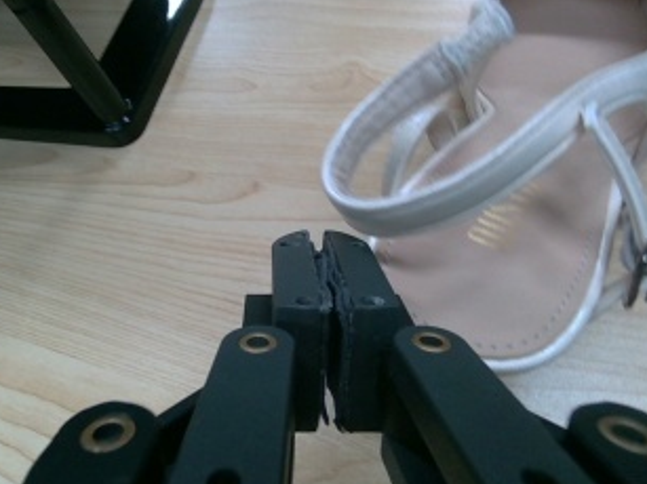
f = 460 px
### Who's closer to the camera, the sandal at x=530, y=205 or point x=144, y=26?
Looks like the sandal at x=530, y=205.

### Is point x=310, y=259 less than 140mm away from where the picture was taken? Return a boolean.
true

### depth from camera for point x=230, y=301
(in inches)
It's roughly 7.2in from the lens.

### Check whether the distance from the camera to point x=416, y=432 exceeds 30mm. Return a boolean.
true

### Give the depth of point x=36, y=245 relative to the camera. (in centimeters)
Close to 20.8cm.

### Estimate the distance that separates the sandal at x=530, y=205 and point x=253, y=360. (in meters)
Around 0.146m.

